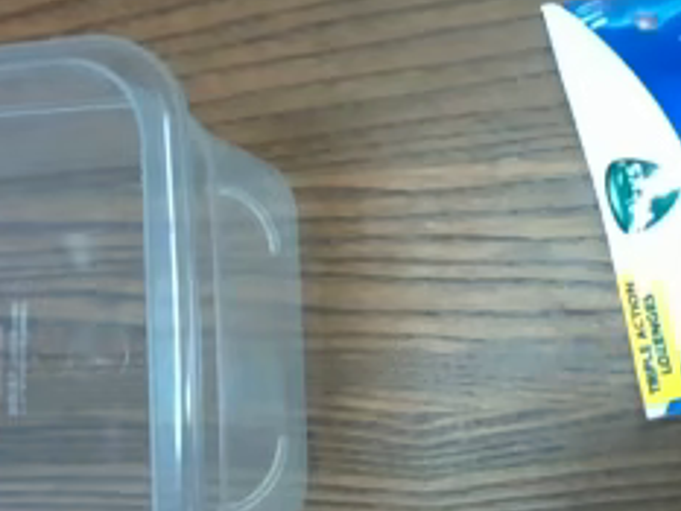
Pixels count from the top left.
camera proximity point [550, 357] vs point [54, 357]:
point [550, 357]
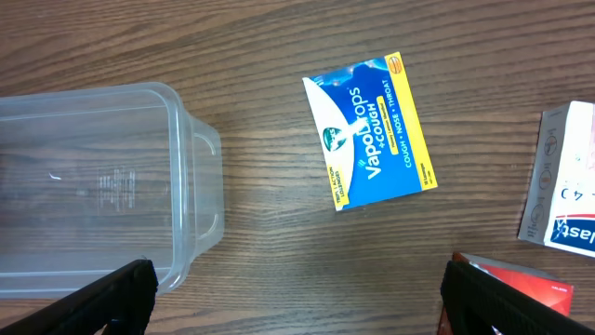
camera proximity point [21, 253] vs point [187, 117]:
point [187, 117]
